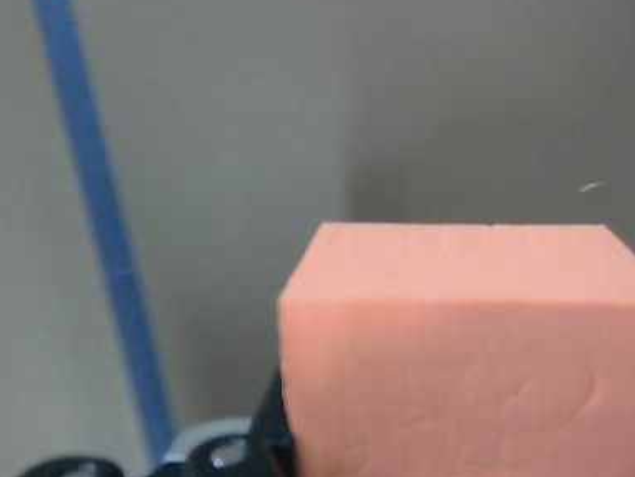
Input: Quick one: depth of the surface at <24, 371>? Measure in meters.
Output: 0.226 m.
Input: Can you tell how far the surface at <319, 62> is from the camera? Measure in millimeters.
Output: 199 mm.
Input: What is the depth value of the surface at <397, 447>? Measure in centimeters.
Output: 11.4 cm.
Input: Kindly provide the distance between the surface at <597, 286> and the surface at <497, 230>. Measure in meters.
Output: 0.037 m.
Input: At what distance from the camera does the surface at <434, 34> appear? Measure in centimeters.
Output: 19.4 cm.
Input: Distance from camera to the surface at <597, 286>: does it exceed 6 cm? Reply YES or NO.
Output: YES.
